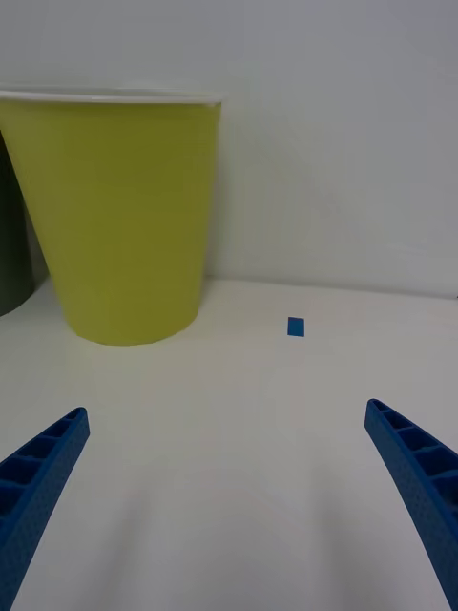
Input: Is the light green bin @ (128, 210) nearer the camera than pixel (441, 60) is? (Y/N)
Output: Y
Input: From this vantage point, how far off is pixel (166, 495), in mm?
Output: Around 251 mm.
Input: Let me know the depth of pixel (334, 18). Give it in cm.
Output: Approximately 36.7 cm.
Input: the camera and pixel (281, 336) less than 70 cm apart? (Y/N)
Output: Y
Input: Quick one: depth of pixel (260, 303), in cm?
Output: It's 47.6 cm away.
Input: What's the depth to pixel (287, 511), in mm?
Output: 245 mm, roughly.
